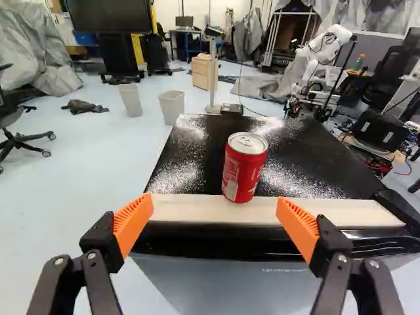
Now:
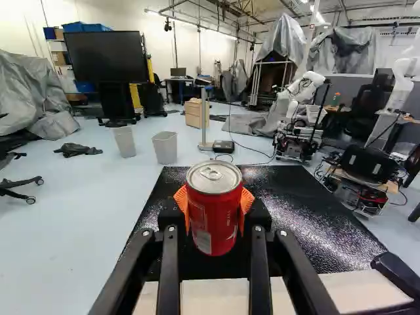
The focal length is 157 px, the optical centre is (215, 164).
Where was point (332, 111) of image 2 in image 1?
[353, 75]
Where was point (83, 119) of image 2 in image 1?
[85, 75]
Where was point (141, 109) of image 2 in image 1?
[144, 66]
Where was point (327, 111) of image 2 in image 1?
[348, 74]
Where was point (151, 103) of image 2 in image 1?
[155, 59]
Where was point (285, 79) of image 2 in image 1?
[306, 35]
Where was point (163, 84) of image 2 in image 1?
[167, 36]
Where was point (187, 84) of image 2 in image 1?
[194, 37]
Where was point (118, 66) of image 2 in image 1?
[118, 12]
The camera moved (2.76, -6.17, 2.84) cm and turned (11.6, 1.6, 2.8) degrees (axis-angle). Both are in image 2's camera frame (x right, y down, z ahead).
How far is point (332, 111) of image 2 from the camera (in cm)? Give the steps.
In image 1: (353, 75)
Lens distortion: too large to triangulate
Depth ≈ 221.2 cm
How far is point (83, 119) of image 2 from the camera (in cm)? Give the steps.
In image 1: (85, 75)
Lens distortion: small
Without the rotation = (85, 75) rotated by (-11.6, -1.6, -2.8) degrees = (86, 118)
Disparity in x = 86 - 83 = 3 px, too small to triangulate
Depth ≈ 429.5 cm
